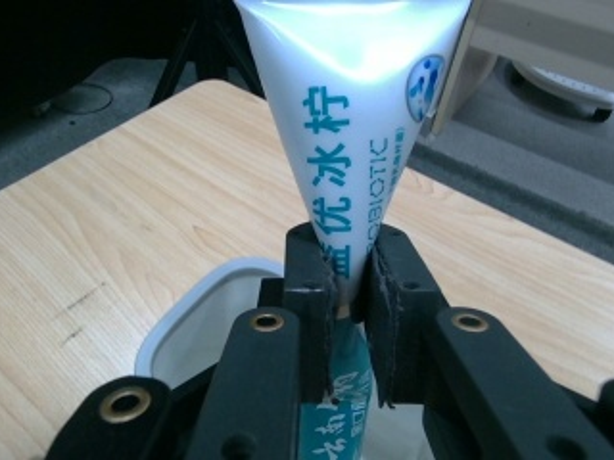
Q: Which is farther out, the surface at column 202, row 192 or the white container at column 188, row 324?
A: The surface at column 202, row 192.
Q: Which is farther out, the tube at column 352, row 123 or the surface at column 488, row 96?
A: The surface at column 488, row 96.
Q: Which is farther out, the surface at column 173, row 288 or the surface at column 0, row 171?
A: The surface at column 0, row 171.
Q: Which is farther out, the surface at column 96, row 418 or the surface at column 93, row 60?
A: The surface at column 93, row 60.
